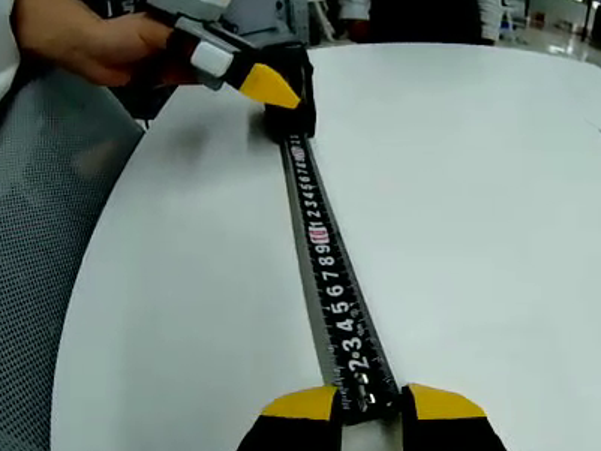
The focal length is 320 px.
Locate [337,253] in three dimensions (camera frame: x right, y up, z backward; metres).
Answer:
(0.021, -0.016, -0.175)

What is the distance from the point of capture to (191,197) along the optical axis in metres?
0.26

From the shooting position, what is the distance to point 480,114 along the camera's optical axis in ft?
0.96

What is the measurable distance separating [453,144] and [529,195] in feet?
0.30

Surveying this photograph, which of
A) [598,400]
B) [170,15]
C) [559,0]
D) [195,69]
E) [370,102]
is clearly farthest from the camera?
[559,0]

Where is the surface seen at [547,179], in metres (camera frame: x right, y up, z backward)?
(0.190, 0.038, -0.191)

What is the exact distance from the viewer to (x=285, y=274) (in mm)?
176

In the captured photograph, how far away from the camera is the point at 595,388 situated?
84 millimetres

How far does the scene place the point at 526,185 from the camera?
0.19 m

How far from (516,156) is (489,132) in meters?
0.05

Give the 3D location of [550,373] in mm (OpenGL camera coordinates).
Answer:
(109, -70, -99)

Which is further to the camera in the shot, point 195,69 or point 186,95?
point 186,95

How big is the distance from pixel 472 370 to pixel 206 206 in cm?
21.4

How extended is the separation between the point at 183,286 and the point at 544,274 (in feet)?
0.68

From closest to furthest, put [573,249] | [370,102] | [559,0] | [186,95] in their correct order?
[573,249], [370,102], [186,95], [559,0]

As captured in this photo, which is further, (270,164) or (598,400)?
(270,164)

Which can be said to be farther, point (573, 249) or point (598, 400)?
point (573, 249)

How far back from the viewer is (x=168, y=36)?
0.694 ft

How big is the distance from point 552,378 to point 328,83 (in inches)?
17.45

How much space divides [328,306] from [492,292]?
0.08m

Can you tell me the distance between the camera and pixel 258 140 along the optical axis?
0.32 m

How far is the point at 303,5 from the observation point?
3.296 ft

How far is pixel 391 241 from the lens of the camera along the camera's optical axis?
0.590ft
